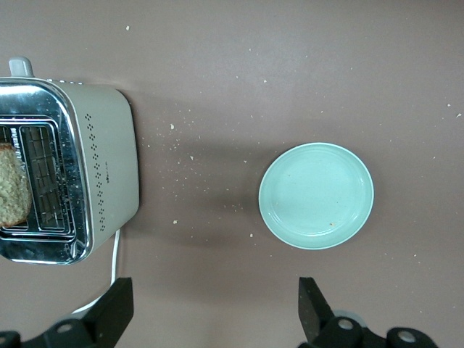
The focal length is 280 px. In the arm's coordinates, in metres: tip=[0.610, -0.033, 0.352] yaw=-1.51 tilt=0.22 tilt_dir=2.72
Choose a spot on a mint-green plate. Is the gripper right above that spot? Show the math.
Mint-green plate: pixel (317, 195)
Spot straight below the gripper: (248, 156)
Error right in the picture: about 0.124 m
Error up in the picture: about -0.072 m
Picture right, in the arm's axes = (cos(yaw), sin(yaw)) = (cos(-1.51), sin(-1.51)) = (0.061, -0.998)
Picture up, in the arm's axes = (-sin(yaw), cos(yaw)) = (0.998, 0.061)
Move = error right * picture right + error up * picture up = 0.124 * (0.061, -0.998) + (-0.072) * (0.998, 0.061) = (-0.064, -0.128) m
Goal = tip + move = (0.610, -0.033) + (-0.064, -0.128) = (0.546, -0.161) m
Distance to move = sqrt((-0.064)^2 + (-0.128)^2) = 0.143 m
Lined up (within 0.02 m)? 0.143 >= 0.02, so no
